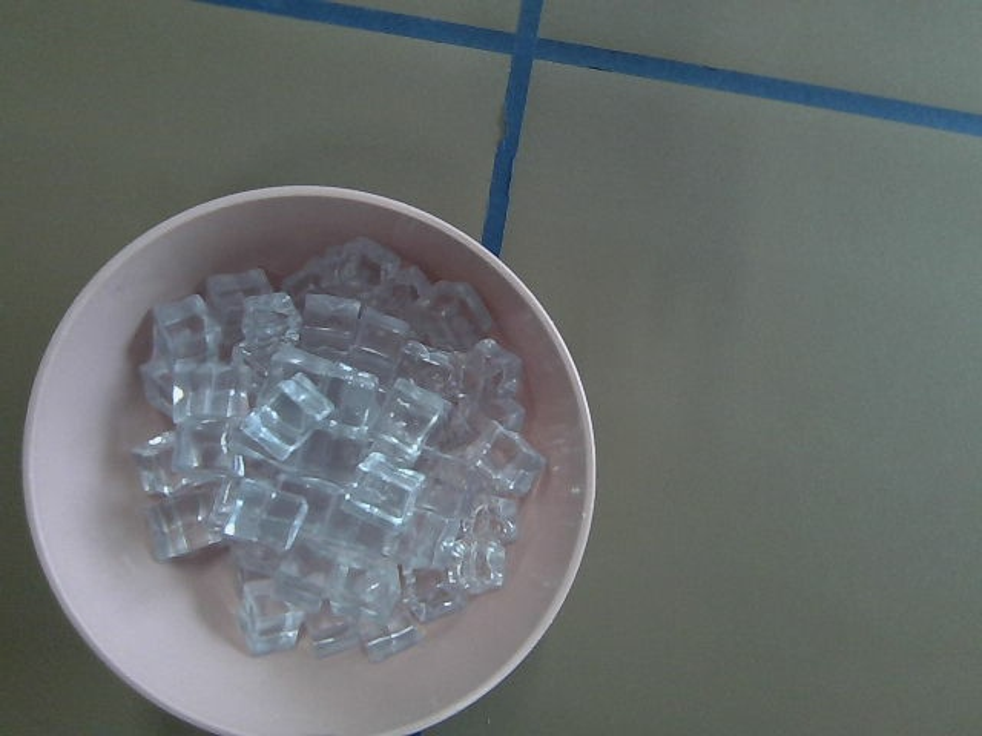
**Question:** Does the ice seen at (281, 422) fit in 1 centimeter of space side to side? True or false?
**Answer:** false

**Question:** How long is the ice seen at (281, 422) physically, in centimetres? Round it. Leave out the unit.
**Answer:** 3

